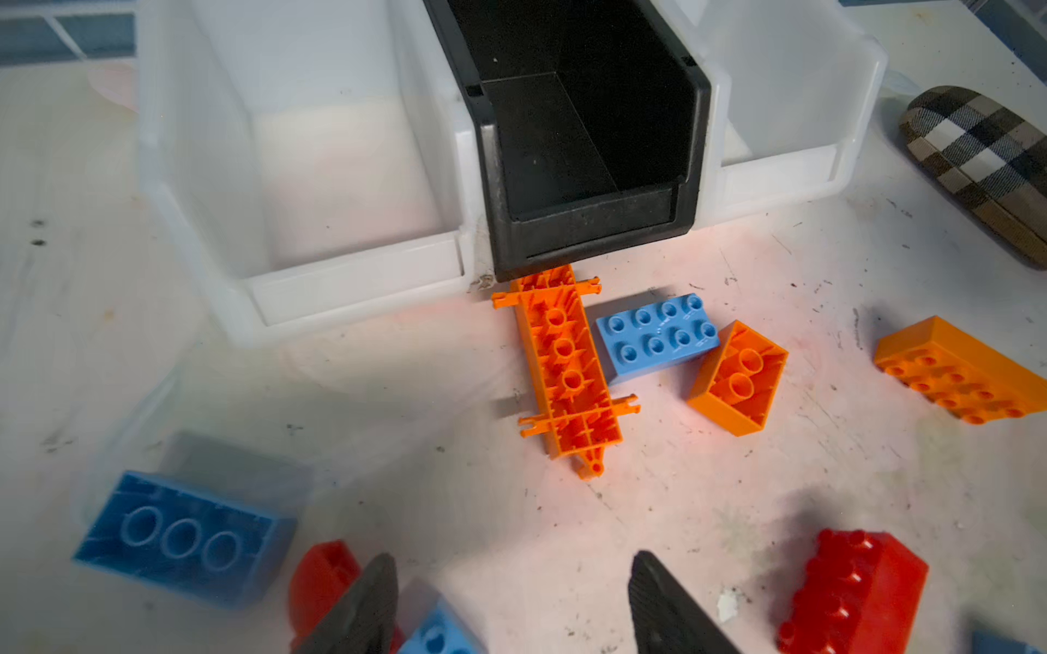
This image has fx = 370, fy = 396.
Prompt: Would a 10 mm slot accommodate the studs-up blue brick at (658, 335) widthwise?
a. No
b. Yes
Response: a

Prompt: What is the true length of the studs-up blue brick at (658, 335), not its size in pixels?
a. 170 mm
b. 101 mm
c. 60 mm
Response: c

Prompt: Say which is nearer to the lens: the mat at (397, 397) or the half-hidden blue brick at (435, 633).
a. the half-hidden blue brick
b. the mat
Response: a

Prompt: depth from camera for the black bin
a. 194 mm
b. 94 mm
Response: a

